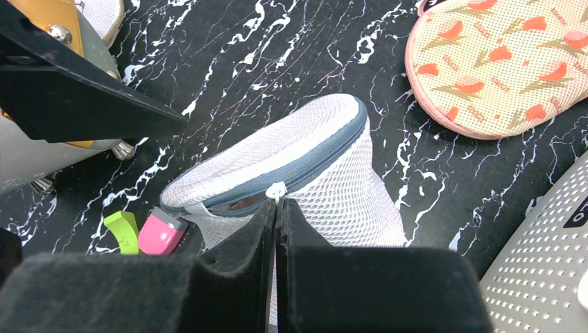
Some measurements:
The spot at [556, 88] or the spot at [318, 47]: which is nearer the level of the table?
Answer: The spot at [318, 47].
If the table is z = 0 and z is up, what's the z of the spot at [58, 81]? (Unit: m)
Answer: 0.257 meters.
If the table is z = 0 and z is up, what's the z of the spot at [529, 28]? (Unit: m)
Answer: 0.046 meters.
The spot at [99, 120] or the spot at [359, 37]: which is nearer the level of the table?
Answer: The spot at [359, 37].
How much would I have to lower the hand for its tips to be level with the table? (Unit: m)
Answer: 0.203 meters.
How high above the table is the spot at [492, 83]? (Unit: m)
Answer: 0.034 meters.
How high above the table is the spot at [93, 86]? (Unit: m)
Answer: 0.248 meters.
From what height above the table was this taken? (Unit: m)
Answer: 0.348 meters.
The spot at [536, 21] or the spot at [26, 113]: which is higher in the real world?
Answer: The spot at [26, 113].
